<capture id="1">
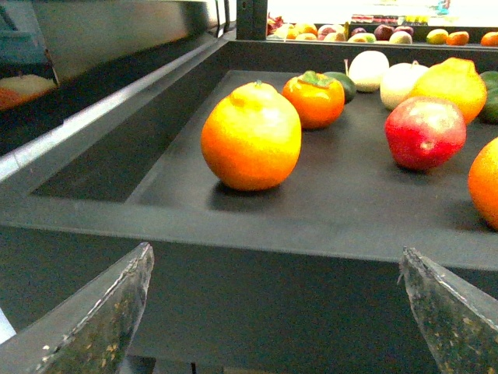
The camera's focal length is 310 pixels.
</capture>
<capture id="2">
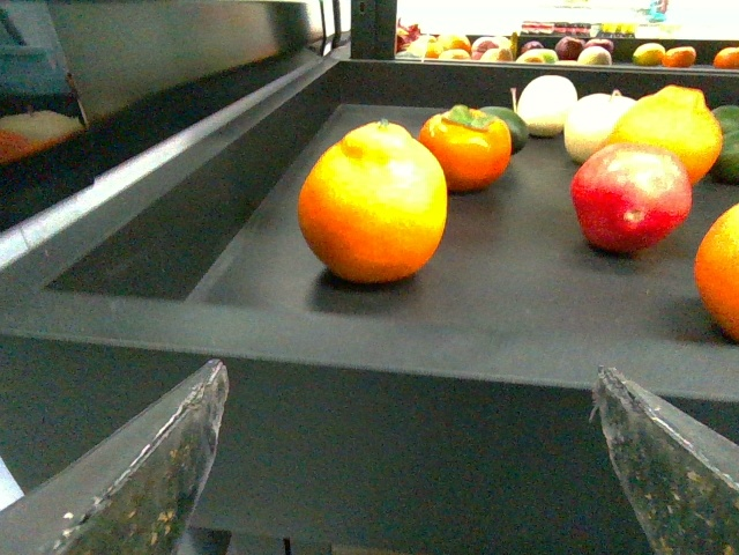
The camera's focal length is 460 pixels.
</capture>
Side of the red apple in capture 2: right.
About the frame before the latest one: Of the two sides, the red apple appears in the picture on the right.
